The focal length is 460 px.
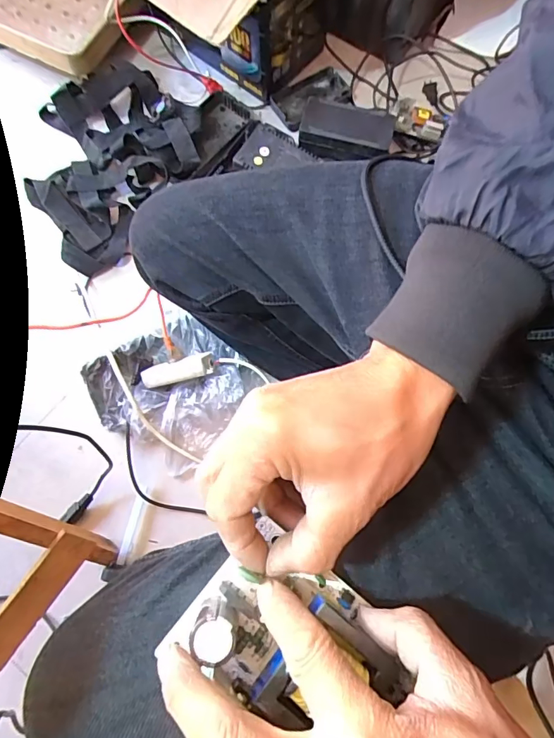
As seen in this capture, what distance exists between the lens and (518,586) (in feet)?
0.881

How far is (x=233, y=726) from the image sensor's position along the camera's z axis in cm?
17.2

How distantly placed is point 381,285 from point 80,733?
0.331 metres

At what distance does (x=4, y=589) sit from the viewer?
0.685 m

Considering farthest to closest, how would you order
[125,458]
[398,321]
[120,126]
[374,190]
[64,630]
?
1. [120,126]
2. [125,458]
3. [374,190]
4. [64,630]
5. [398,321]

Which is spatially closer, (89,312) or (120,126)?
(89,312)

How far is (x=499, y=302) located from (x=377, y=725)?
0.186m

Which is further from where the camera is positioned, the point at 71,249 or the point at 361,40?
the point at 361,40

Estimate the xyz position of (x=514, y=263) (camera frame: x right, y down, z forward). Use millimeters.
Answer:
(112, -50, 217)

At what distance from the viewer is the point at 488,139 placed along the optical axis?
0.229 metres

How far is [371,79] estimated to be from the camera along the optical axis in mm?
928

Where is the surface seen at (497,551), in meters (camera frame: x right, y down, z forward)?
(0.132, 0.110, 0.274)

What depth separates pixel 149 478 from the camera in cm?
72.2

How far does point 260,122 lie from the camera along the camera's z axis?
852 millimetres

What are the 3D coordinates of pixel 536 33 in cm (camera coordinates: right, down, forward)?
(12.2, -15.8, 21.6)

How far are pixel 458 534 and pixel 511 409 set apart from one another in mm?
92

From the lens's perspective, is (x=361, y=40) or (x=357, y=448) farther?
(x=361, y=40)

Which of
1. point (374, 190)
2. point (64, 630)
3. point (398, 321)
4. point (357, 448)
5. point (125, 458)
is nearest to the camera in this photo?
point (357, 448)

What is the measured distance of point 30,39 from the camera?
798 mm

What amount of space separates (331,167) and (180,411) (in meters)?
0.438

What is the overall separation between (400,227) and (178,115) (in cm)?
66.3

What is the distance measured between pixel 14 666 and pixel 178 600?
0.590 m

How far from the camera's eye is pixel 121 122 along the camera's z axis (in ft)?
2.884
